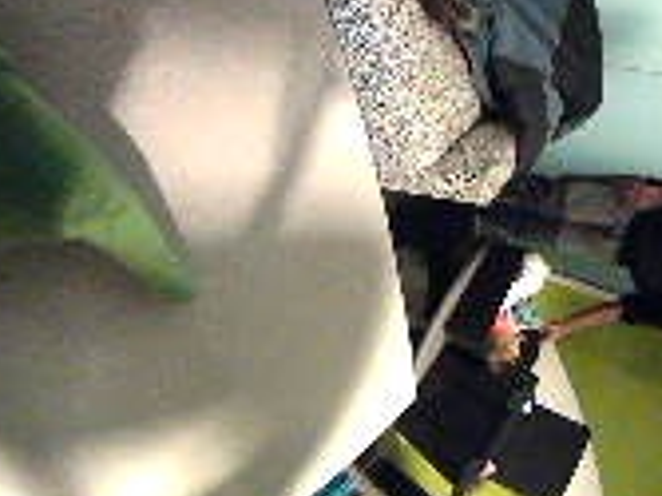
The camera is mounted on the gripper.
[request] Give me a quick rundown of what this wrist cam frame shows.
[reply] A pale, blurry surface with soft shadows fills most of the left side, with a pointed green shape coming in from the left edge. The right side is a cluttered, tilted background with dark objects, a speckled patch and some yellow-green areas. The image is low-res, so most background items are hard to identify.
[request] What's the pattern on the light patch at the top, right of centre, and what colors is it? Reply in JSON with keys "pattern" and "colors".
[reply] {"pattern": "speckled", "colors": ["black", "white"]}
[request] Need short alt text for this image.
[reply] Green pointed shape over pale surface, cluttered background
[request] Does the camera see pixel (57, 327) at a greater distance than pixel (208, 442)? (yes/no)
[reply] No.
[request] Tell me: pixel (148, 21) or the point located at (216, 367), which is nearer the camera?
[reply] Pixel (148, 21) sits closer.
